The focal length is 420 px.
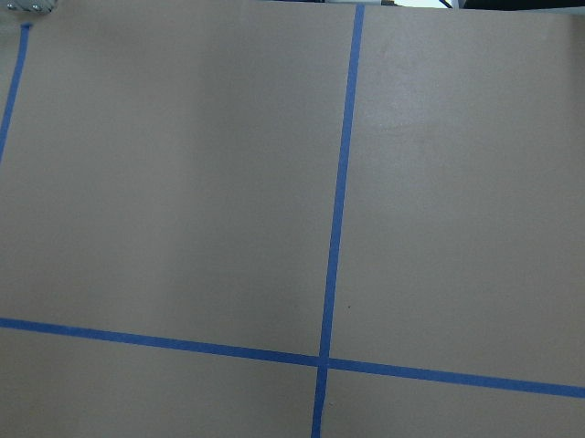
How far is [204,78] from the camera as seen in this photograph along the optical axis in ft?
1.597

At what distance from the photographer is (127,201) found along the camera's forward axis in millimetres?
468

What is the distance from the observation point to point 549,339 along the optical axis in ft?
1.345

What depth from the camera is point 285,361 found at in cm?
42.5

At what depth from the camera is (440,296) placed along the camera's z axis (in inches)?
16.74

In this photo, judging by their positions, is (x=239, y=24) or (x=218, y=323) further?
(x=239, y=24)

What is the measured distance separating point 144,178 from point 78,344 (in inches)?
7.49

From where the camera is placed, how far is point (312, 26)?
0.488 metres

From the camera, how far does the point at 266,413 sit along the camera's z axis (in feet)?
1.371

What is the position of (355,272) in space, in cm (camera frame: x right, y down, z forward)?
(6.4, 5.7, 43.6)

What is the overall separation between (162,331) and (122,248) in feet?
0.330

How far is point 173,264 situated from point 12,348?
19.4cm

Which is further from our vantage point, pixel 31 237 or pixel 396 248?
pixel 31 237

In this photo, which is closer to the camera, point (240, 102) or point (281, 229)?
point (281, 229)

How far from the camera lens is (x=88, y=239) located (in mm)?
464

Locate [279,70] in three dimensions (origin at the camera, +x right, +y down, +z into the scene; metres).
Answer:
(-0.015, -0.168, 0.481)

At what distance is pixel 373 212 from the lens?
44.5cm

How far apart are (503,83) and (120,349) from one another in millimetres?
499

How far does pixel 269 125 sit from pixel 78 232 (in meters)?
0.242

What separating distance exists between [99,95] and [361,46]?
0.309 metres

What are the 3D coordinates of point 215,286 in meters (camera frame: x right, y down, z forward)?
(-0.082, 0.072, 0.444)
